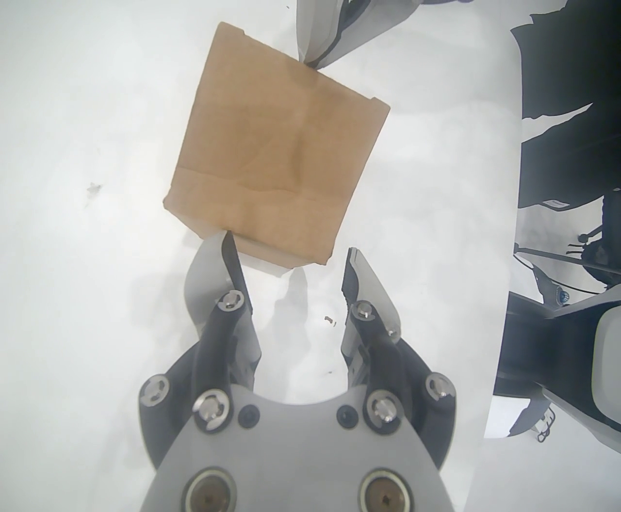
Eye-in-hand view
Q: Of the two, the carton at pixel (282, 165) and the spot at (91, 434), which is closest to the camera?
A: the carton at pixel (282, 165)
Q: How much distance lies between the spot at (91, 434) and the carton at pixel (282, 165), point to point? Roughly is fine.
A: around 22 cm
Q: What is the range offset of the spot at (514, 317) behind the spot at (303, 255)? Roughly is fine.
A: around 52 cm
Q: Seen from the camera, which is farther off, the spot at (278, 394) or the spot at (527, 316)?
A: the spot at (527, 316)
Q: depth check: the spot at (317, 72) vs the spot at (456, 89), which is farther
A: the spot at (456, 89)
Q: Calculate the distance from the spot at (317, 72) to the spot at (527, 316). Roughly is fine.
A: around 87 cm
